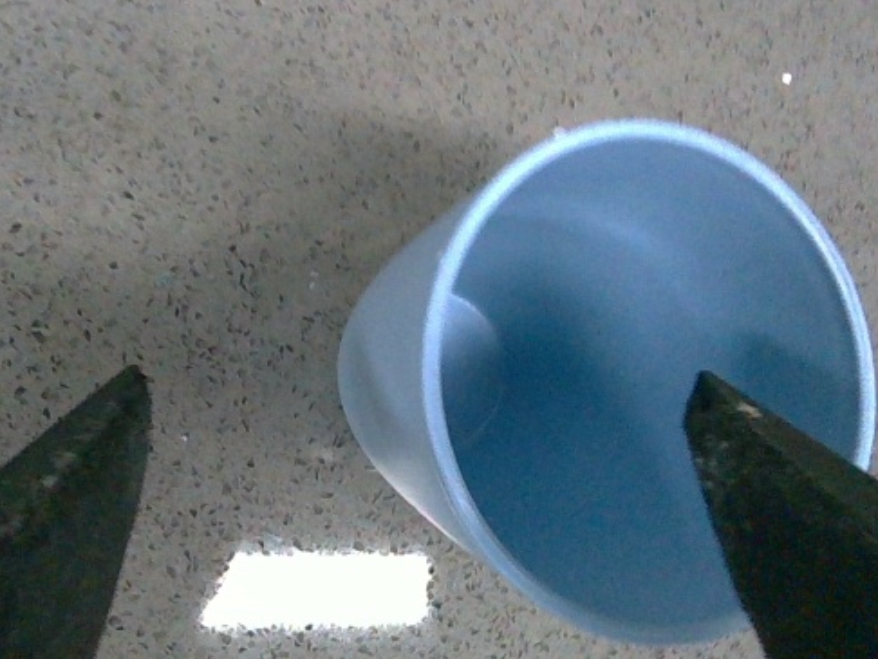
In the left-right direction, the blue cup located at (524, 352) is displaced from the claw by 39 mm right.
The gripper's remaining advance to be level with the blue cup located at (524, 352) is 79 mm.
